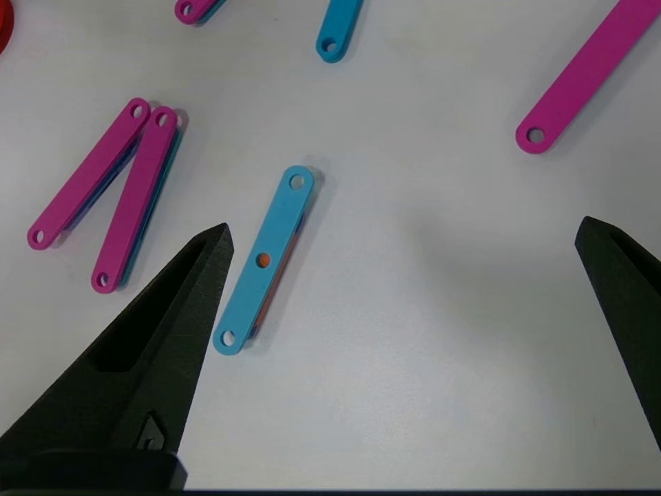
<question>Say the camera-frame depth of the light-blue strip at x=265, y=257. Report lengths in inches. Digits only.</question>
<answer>10.7</answer>
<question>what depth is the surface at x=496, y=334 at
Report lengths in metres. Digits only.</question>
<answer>0.229</answer>
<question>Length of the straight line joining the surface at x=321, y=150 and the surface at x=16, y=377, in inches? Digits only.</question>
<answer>10.6</answer>
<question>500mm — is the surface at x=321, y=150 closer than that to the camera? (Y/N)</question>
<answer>Y</answer>
